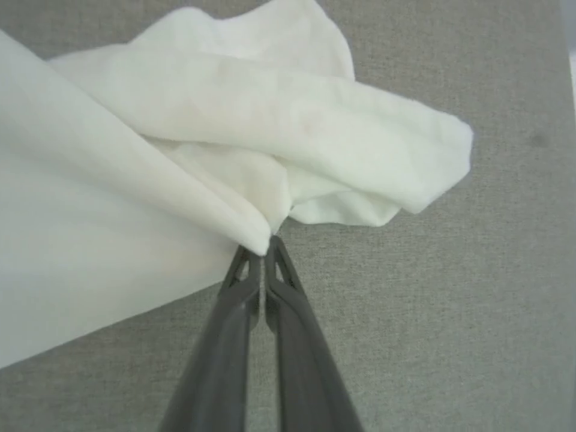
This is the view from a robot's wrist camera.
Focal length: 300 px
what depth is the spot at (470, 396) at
It's roughly 18.6 centimeters from the lens.

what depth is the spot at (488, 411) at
It's roughly 19.1 centimeters from the lens.

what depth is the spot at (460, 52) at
It's roughly 19.0 centimeters from the lens.

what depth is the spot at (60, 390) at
It's roughly 10.3 centimeters from the lens.

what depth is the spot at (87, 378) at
It's roughly 10.8 centimeters from the lens.

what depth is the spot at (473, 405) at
It's roughly 18.7 centimeters from the lens.

